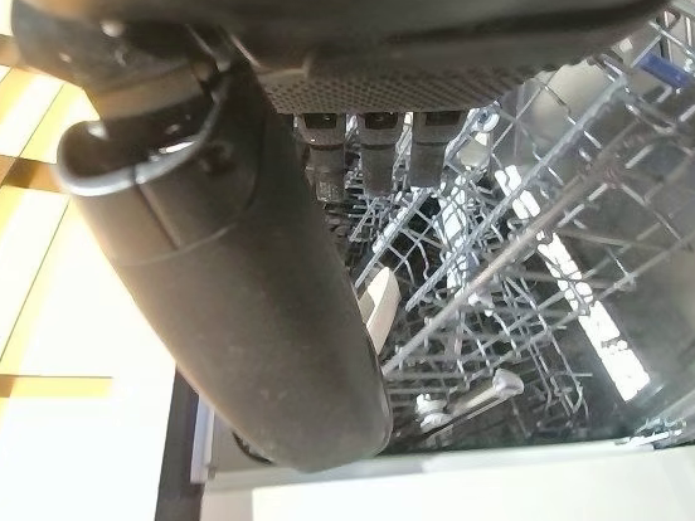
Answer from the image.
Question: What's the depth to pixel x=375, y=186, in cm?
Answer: Looks like 15.6 centimeters.

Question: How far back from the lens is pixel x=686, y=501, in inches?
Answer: I'd say 16.4 inches.

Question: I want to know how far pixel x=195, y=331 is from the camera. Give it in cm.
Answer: Somewhere near 6.2 centimeters.

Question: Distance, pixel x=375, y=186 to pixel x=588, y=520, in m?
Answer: Around 0.390 meters.

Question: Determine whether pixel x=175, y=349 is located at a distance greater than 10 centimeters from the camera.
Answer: No

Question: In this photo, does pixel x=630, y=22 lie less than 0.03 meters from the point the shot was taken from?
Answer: No

